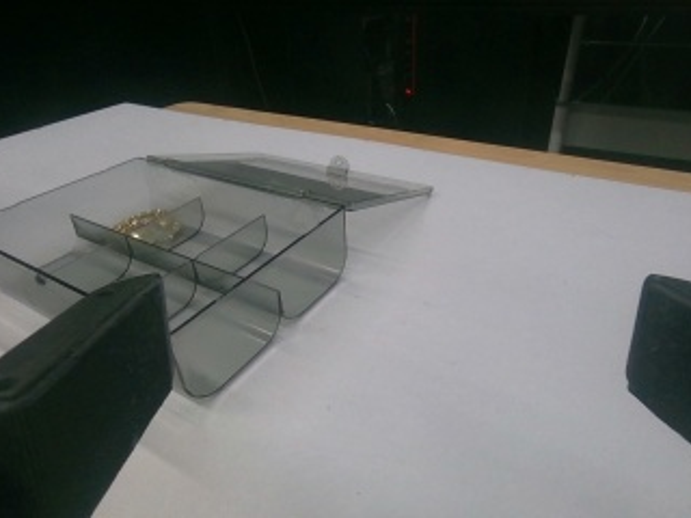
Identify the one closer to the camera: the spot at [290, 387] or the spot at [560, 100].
the spot at [290, 387]

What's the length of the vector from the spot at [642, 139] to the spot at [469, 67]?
63.8 centimeters

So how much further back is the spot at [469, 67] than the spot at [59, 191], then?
138.8 centimeters

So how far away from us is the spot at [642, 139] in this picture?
159.1 centimeters

